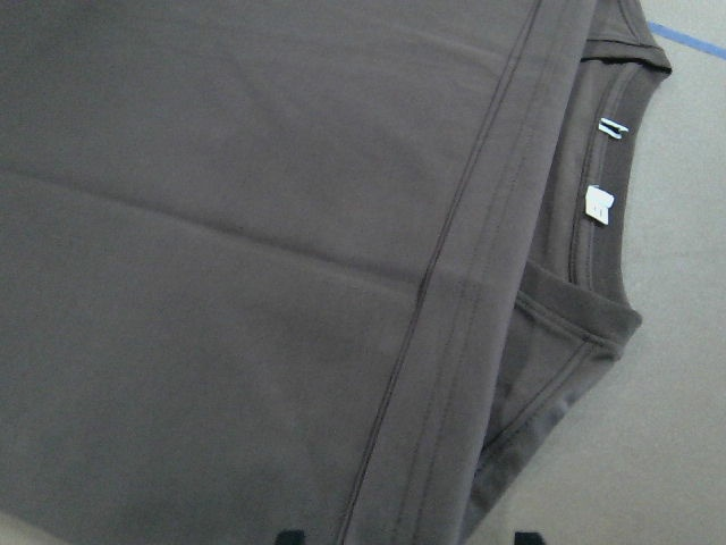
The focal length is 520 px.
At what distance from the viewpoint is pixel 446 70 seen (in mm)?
286

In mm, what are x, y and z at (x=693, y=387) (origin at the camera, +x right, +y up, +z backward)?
(135, -48, -214)

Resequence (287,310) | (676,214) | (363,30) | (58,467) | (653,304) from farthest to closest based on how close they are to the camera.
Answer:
(363,30)
(676,214)
(653,304)
(287,310)
(58,467)

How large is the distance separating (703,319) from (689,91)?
15.1 centimetres

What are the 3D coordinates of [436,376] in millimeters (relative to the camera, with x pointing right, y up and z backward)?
(28, -41, -203)

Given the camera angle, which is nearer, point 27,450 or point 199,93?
point 27,450

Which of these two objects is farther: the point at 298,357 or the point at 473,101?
the point at 473,101

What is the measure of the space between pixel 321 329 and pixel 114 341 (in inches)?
3.04

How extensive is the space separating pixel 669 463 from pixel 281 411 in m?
0.147

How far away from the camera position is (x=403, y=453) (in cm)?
18.7

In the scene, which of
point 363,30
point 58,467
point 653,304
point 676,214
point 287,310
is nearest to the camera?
point 58,467

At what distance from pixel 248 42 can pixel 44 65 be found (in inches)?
3.96

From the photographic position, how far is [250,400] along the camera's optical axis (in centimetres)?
19.0

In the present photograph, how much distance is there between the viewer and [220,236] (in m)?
0.222

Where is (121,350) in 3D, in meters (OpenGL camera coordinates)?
(-0.090, -0.029, -0.194)

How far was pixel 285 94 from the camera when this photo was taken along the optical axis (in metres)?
0.264

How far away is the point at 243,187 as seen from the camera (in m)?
0.235

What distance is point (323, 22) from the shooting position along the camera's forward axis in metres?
0.294

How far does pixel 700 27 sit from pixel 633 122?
115 millimetres

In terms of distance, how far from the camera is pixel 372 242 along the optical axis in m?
0.228

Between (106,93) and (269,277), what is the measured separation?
129 millimetres

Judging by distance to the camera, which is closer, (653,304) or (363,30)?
(653,304)

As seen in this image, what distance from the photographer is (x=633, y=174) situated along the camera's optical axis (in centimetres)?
26.8
